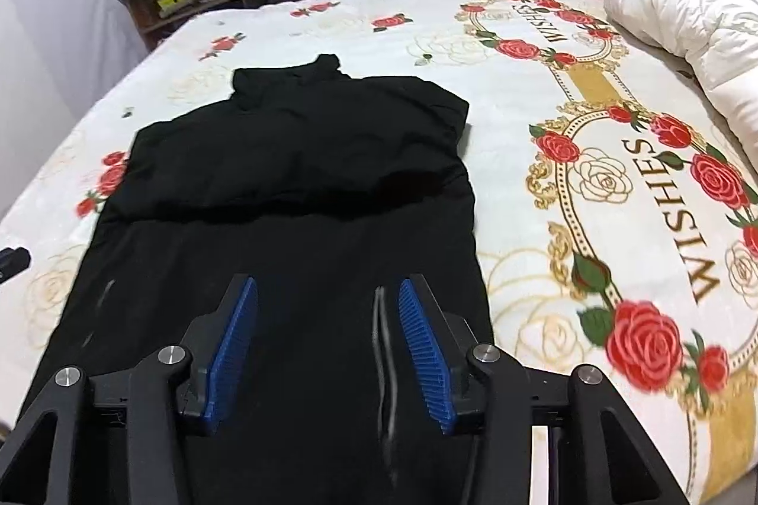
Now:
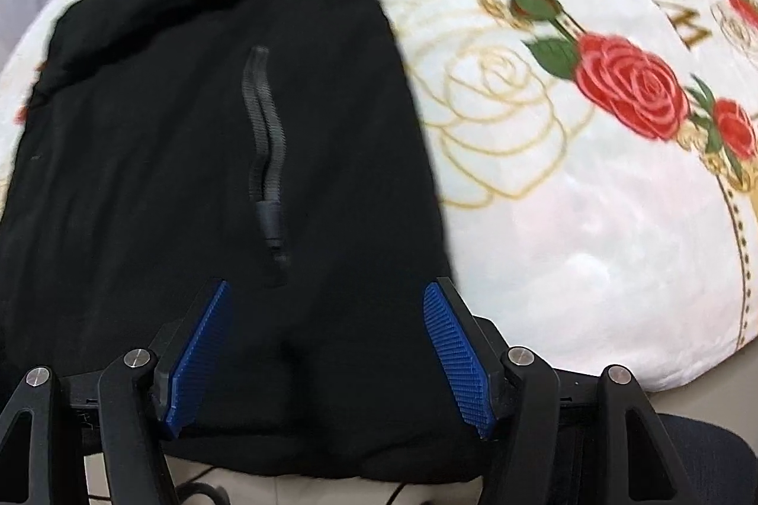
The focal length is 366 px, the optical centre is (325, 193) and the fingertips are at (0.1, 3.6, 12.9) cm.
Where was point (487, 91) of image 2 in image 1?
[544, 357]
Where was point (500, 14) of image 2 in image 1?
[564, 281]
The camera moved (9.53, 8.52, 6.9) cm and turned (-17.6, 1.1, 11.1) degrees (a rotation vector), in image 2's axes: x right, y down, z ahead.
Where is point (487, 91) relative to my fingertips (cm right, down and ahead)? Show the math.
In image 1: (544, 357)
Lens distortion: too large to triangulate
Estimated depth ≈ 20.9 cm
Right of the camera ≈ 10.3 cm
Down from the camera ≈ -6.4 cm
From the fingertips = (right, down, depth) − fingertips = (10.3, -6.4, 20.9) − (0.1, 3.6, 12.9) = (10.2, -10.0, 8.0) cm
Between the fingers? no
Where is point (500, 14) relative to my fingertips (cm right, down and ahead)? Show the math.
In image 1: (564, 281)
Lens distortion: too large to triangulate
Estimated depth ≈ 23.2 cm
Right of the camera ≈ 13.3 cm
Down from the camera ≈ -13.6 cm
From the fingertips = (right, down, depth) − fingertips = (13.3, -13.6, 23.2) − (0.1, 3.6, 12.9) = (13.2, -17.2, 10.3) cm
Between the fingers? no
